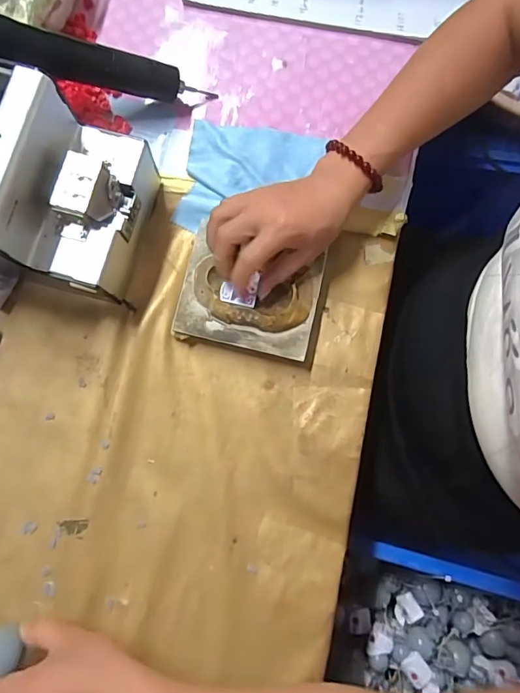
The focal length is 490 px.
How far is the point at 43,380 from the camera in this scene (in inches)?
17.34

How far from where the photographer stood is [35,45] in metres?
0.376

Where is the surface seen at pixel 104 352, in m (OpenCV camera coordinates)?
(-0.139, 0.003, 0.438)

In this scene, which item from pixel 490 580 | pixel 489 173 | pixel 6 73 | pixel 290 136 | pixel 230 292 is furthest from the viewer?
pixel 489 173

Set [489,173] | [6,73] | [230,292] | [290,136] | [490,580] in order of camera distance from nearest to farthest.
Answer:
[6,73] < [230,292] < [290,136] < [490,580] < [489,173]

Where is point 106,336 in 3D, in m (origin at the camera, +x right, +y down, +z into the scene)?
(-0.138, -0.010, 0.440)

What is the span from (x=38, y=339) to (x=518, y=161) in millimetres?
910

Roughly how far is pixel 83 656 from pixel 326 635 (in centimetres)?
18.8

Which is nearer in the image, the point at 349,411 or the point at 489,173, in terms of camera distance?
the point at 349,411

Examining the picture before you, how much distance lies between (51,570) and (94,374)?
16.0 cm

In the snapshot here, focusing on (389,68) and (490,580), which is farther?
(490,580)

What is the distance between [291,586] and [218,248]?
11.16 inches

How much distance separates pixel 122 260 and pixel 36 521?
230 millimetres

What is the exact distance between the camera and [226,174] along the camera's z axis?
454 mm

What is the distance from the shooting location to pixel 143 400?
1.418ft

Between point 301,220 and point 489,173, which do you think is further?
point 489,173

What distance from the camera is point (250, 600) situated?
16.80 inches

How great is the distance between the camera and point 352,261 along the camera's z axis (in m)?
0.459

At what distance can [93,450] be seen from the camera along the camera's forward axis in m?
0.426

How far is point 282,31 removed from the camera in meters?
0.483

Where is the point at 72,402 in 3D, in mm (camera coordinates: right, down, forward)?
(-165, 47, 436)

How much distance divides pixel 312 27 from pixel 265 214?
263mm

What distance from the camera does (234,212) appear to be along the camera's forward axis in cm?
38.1
